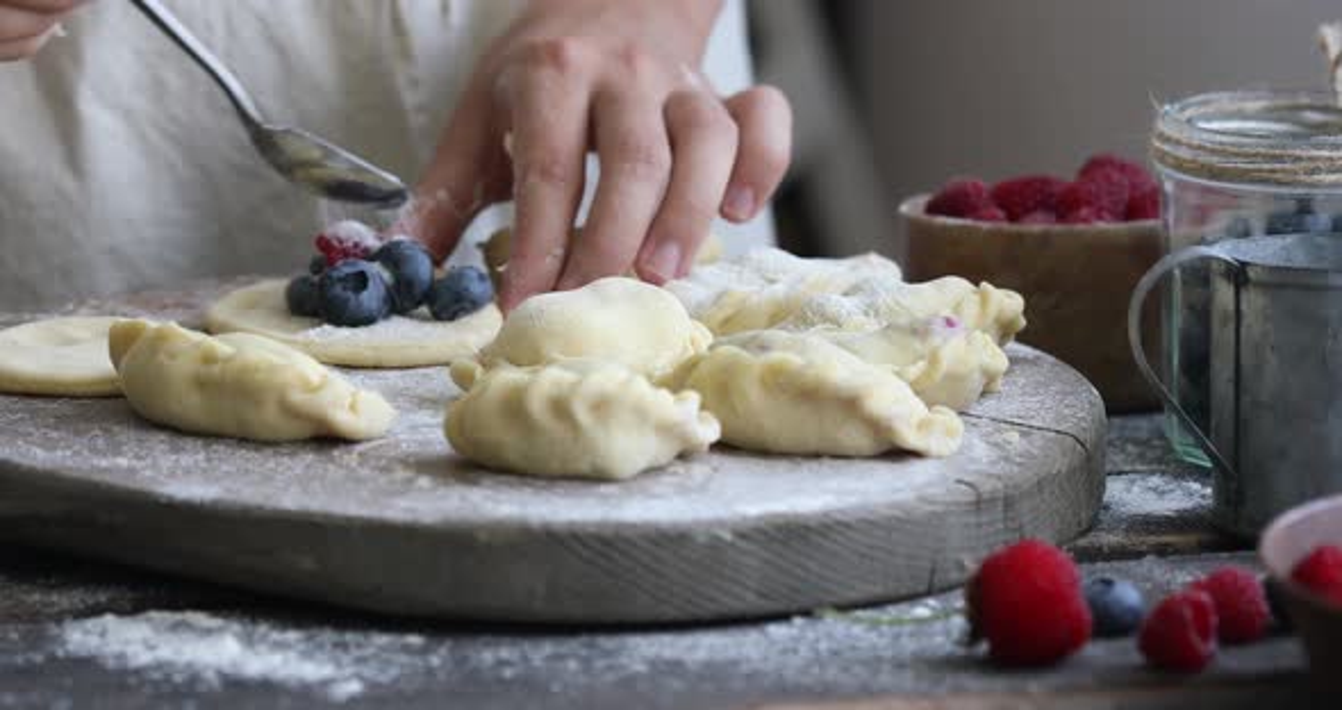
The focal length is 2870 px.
Question: Estimate depth: the pile of blueberry seen at [380, 281].
Answer: approx. 29.1 in

Question: How far is the raspberry seen at [1029, 604] from where the picture was taken?
Answer: approx. 21.4 in

Question: How far from the pile of blueberry seen at [380, 281] is the raspberry seen at [1029, 604]?
Answer: approx. 9.9 in

Question: Taking pixel [924, 563] as the closer one, how much farther is pixel [44, 271]?
Answer: approx. 12.0 in

Question: How far does pixel [1081, 333] lie from the point of view of this shot?
Answer: approx. 30.2 in

Question: Estimate the distance from the camera to pixel [801, 481].
Answer: approx. 23.6 in

Question: distance from pixel [801, 481] to pixel [1081, 333]?
Answer: approx. 7.4 in

Question: In the actual world, pixel [924, 563] is how far from pixel [44, 271]?
Answer: approx. 15.6 in

